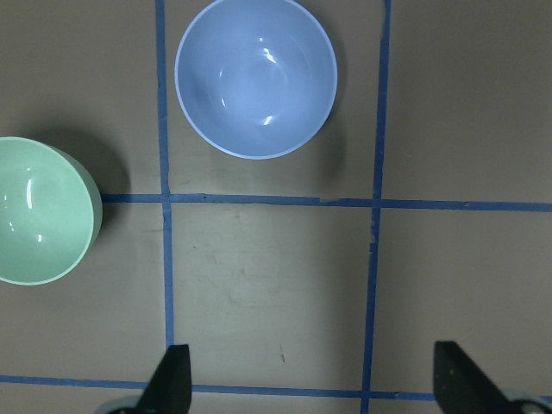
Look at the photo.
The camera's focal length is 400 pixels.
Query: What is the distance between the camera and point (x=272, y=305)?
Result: 48.3 centimetres from the camera.
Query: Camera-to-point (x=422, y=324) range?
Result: I'd estimate 48.7 centimetres.
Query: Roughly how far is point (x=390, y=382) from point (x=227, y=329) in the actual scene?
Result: Roughly 21.3 centimetres.
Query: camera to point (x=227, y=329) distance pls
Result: Depth: 48.9 centimetres.
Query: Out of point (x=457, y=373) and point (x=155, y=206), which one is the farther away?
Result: Point (x=155, y=206) is the farther one.
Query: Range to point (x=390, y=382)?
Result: Roughly 50.2 centimetres.
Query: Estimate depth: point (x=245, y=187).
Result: Estimated at 45.9 centimetres.
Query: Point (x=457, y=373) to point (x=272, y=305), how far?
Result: The distance is about 37.7 centimetres.
